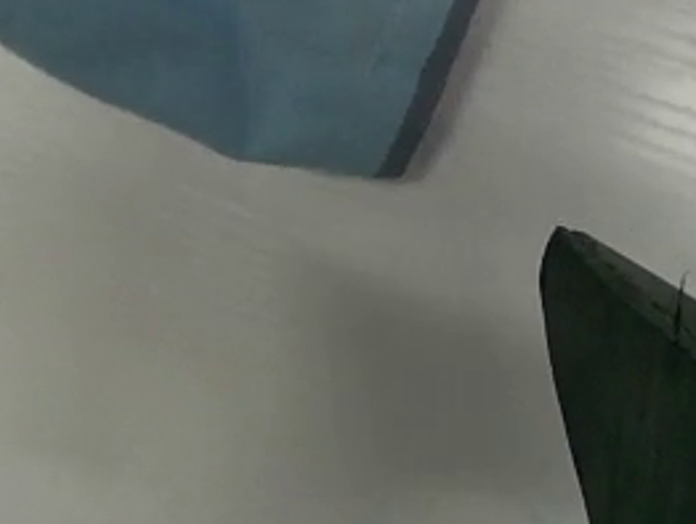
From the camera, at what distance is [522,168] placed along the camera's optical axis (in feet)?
0.77

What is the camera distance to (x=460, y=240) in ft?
0.79

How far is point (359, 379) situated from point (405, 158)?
52 millimetres

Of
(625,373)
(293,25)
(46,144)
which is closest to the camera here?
(625,373)

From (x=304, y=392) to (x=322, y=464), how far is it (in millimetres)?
17

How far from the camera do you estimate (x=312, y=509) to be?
253 mm

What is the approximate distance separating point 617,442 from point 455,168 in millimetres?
123

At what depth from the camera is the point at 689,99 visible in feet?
0.75

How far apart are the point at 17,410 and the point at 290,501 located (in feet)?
0.24

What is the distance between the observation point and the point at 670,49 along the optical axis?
227 millimetres

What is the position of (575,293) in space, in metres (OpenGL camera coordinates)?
(0.029, -0.004, -0.138)

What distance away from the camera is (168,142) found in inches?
9.84

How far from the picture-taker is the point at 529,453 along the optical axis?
0.24 metres

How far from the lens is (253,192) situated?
9.73 inches

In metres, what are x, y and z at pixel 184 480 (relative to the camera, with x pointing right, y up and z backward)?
(-0.039, -0.052, -0.259)

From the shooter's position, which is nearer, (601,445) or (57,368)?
(601,445)

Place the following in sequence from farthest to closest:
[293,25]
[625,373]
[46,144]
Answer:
[46,144]
[293,25]
[625,373]

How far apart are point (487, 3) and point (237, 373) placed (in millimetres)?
104

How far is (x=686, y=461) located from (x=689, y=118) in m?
0.14

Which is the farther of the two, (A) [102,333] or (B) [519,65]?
(A) [102,333]

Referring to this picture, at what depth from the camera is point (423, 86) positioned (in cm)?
23.2

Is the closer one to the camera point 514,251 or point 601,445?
point 601,445

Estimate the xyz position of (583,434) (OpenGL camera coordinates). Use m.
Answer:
(0.029, -0.021, -0.137)
